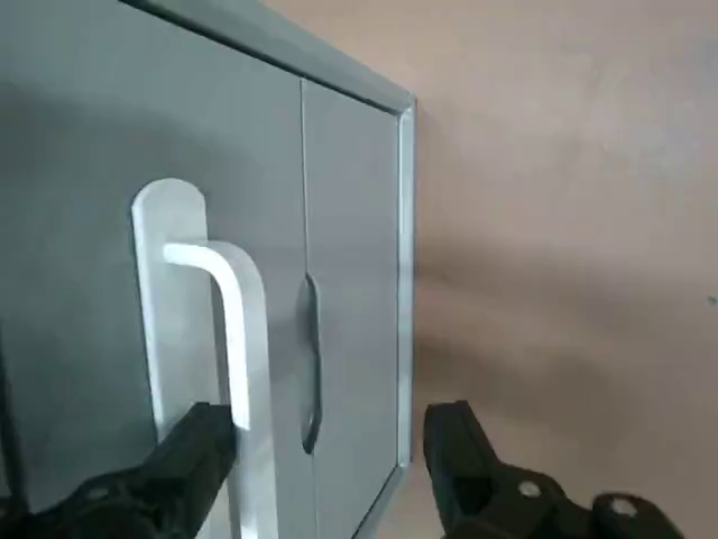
What's the z-distance of the point at (35,115) from the camera? Give it in cm. Roughly is fine. Answer in JSON.
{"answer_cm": 11}

Which is nearest the camera out of the point at (393,355) and the point at (107,252)? Answer in JSON.
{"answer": "point at (107,252)"}

Can you see whether the point at (435,74) or the point at (40,492) is farther from the camera? Answer in JSON.
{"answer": "point at (435,74)"}

Between the point at (267,206) and the point at (649,476), how much farther out is the latter? Give it in cm. Roughly is fine. Answer in JSON.
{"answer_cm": 14}

How far apart are the point at (267,206) and the point at (40,492) in real space, point to point? Give it in cm. Roughly is fine. Answer in JSON.
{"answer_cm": 13}

